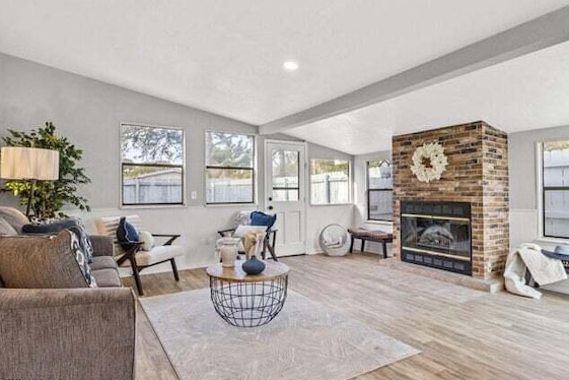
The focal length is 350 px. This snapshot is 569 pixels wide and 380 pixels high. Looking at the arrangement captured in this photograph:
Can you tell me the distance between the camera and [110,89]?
460 centimetres

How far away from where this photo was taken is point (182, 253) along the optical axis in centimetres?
437

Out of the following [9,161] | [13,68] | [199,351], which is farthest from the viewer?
[13,68]

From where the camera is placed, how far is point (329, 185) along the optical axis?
661 centimetres

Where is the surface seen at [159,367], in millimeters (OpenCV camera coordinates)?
(-817, 1158, 2272)

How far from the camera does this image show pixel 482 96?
3489 millimetres

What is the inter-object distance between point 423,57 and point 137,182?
12.6ft

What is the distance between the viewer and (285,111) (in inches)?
190

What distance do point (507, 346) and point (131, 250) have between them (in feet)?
11.5

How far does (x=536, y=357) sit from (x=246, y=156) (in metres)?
4.41

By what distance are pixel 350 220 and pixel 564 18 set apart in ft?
16.3

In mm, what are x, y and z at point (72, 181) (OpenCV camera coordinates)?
(-2501, -102, 4072)

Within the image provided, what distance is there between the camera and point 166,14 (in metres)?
2.67

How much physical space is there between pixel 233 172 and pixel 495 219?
3.69 m

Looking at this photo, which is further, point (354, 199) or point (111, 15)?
point (354, 199)

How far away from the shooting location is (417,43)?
2714mm

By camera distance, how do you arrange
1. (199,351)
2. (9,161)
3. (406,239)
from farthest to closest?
(406,239) → (9,161) → (199,351)

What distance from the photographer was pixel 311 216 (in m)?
6.32

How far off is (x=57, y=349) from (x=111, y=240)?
2341 mm

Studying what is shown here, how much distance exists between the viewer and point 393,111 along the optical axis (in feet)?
13.7

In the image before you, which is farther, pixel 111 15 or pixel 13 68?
pixel 13 68

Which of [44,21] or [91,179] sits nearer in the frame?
[44,21]

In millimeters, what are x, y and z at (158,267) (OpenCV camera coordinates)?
(-1788, 1102, 4927)
